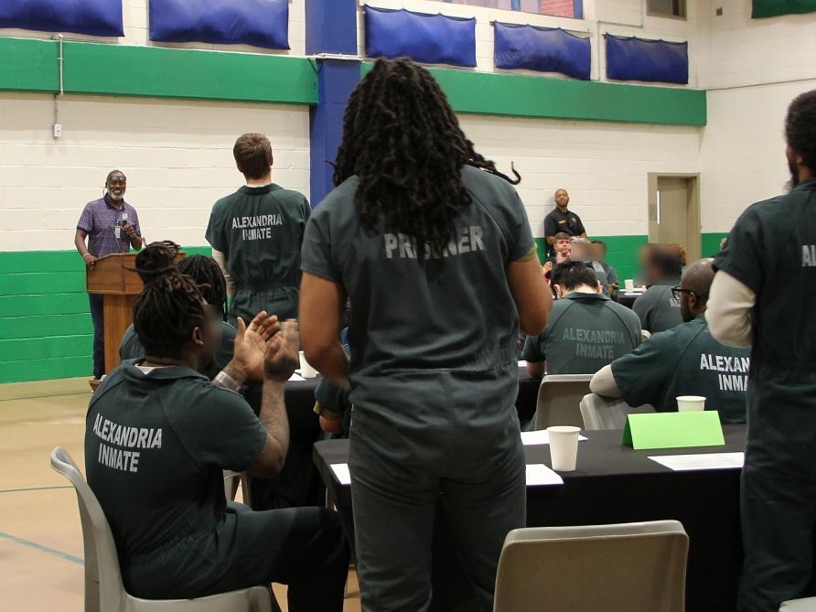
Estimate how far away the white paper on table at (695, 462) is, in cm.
258.2
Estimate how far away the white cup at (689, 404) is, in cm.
285.5
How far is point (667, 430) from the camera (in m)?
2.764
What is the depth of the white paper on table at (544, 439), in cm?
290.2
